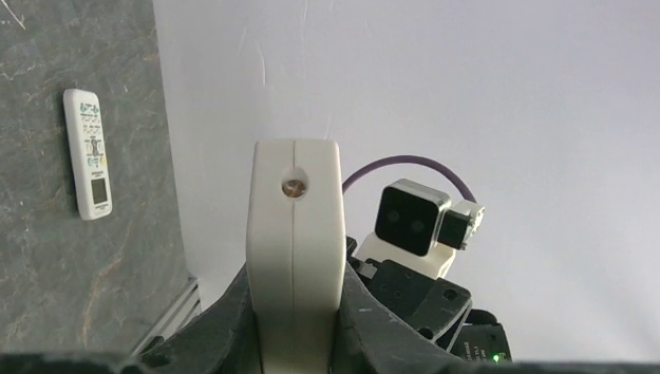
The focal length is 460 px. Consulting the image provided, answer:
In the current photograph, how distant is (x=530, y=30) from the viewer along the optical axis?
2.545ft

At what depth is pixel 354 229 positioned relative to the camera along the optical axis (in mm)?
823

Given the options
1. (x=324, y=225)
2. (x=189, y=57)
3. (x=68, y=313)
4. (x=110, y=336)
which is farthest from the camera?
(x=189, y=57)

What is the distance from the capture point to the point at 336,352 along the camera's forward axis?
0.11 metres

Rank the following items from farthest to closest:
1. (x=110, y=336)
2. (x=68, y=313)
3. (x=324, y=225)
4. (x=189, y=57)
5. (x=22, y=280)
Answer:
1. (x=189, y=57)
2. (x=110, y=336)
3. (x=68, y=313)
4. (x=22, y=280)
5. (x=324, y=225)

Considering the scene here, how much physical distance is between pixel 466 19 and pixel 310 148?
754 millimetres

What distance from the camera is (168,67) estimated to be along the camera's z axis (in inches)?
30.24

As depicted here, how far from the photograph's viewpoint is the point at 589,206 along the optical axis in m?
0.82

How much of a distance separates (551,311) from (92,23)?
2.834 feet

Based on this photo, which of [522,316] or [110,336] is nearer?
[110,336]

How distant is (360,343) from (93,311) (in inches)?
19.07

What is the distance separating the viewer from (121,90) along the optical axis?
58.5 centimetres

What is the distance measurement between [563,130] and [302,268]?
816mm

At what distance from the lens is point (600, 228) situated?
82.3cm

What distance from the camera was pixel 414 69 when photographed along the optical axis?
0.79 m

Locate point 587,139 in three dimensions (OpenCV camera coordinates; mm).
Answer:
(435, -79, 801)

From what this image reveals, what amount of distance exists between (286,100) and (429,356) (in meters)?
0.74

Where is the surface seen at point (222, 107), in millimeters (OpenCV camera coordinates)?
(-188, -137, 785)

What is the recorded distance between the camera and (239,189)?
0.81 m

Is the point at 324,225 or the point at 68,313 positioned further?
the point at 68,313

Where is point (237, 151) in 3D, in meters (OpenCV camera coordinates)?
(-0.165, -0.062, 0.797)

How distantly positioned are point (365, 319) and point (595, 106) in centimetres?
84.0

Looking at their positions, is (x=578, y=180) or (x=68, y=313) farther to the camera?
(x=578, y=180)
